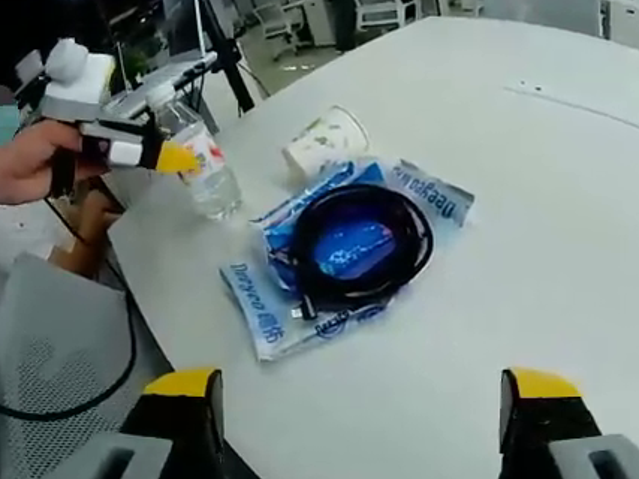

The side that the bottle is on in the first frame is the left.
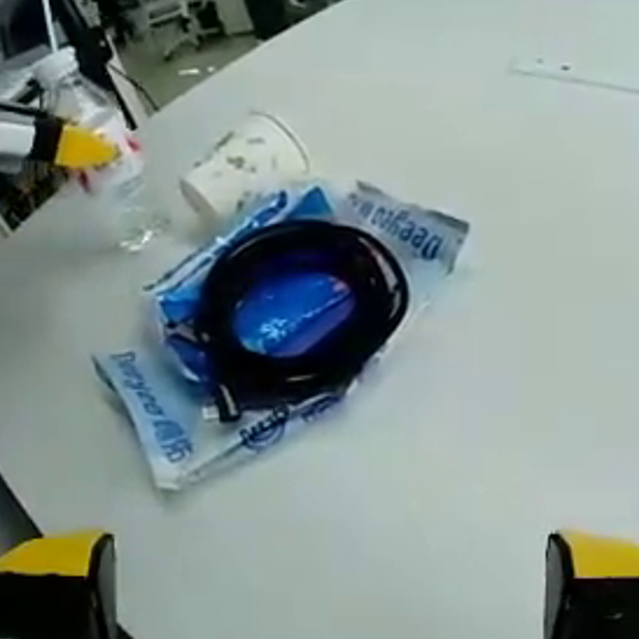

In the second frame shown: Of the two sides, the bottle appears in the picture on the left.
